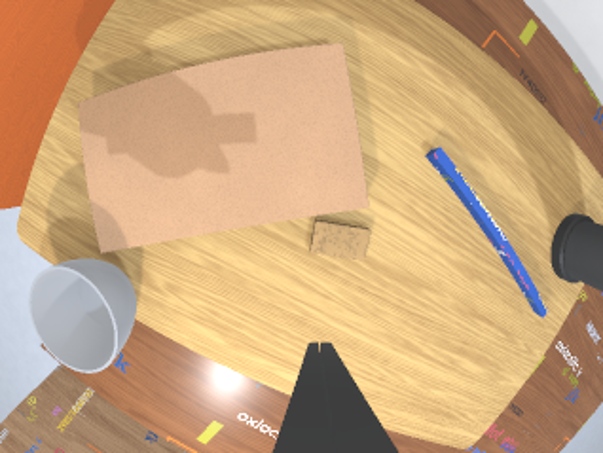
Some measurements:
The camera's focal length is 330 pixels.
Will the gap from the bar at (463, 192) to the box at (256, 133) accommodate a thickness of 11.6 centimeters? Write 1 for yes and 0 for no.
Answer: 0
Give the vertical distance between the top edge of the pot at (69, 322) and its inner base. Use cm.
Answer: 7.1
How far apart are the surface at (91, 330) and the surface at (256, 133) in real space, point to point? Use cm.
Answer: 27.3
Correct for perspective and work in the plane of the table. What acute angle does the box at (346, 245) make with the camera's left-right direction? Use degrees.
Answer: 9
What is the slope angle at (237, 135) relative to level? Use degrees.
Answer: 0
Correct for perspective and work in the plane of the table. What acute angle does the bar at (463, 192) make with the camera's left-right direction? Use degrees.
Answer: 45
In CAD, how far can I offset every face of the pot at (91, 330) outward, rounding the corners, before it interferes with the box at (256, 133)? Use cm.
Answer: 0.8
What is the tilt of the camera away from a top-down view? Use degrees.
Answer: 9
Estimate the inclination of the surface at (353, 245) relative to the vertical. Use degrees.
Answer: 90
